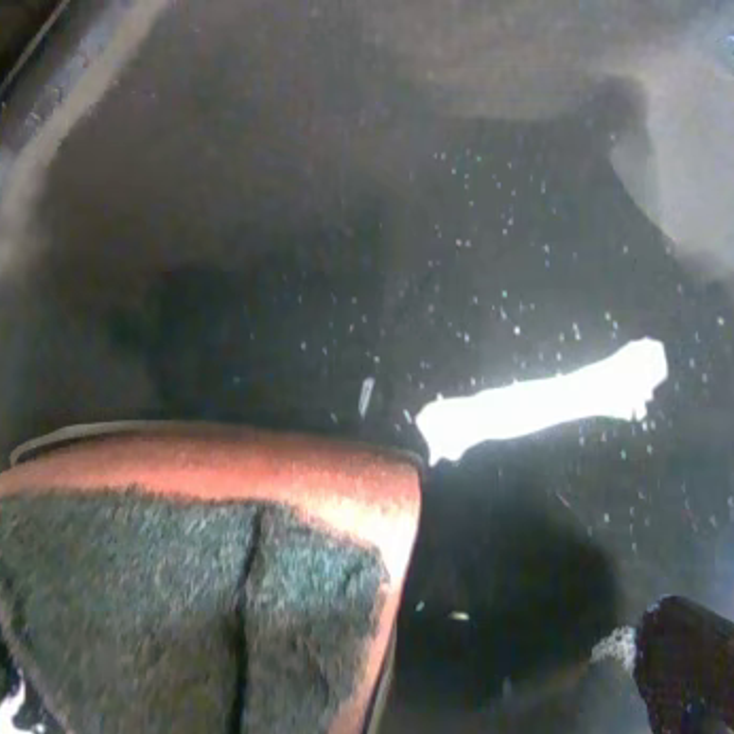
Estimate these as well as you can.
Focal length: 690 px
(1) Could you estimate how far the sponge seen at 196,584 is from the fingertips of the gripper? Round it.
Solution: 0.02 m
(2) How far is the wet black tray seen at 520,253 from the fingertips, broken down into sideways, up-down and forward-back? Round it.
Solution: Right 0.03 m, then up 0.05 m, then forward 0.03 m
